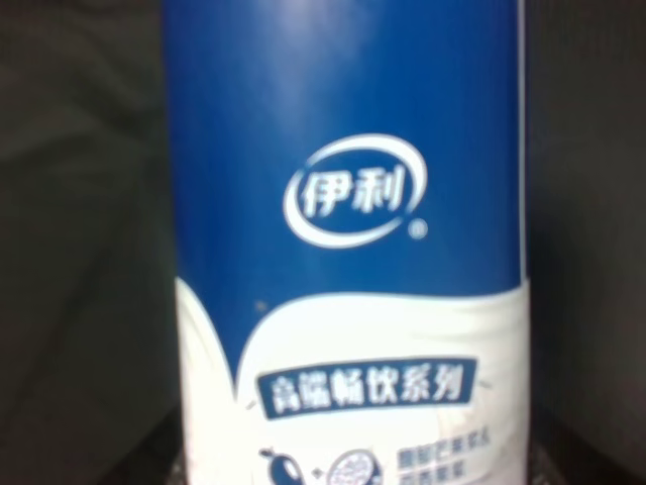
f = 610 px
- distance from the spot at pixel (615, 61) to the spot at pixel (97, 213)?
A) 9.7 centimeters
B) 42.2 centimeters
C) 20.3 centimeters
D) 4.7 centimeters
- C
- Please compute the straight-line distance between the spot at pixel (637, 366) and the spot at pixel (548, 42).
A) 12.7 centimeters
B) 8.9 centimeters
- A
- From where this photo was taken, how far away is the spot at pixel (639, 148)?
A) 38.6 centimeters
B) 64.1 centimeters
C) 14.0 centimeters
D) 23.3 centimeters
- D
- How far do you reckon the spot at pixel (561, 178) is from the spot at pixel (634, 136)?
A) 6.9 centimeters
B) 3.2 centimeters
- B
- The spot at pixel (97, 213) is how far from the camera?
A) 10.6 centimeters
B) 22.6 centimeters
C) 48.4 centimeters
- B
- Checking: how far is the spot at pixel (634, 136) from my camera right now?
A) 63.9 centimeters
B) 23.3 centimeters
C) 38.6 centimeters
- B
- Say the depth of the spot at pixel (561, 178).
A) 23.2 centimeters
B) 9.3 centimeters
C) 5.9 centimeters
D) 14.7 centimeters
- A
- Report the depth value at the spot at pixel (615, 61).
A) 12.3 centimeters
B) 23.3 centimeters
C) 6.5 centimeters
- B
